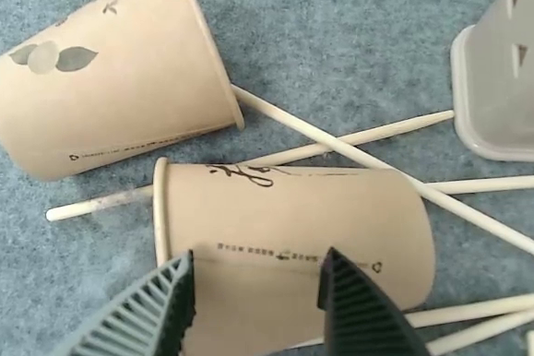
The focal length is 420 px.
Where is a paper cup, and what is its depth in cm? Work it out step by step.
Location: (302, 241)
Edges: (279, 167), (312, 343)
Size in pixels = sqrt((312 - 279)**2 + (343 - 167)**2) = 179 px
Physical size ~ 6.2 cm
Depth = focal length * physical size / size in pixels = 420 * 6.2 / 179 = 14.5 cm
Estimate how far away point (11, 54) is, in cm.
15.8
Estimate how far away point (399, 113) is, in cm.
19.2
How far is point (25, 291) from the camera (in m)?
0.177
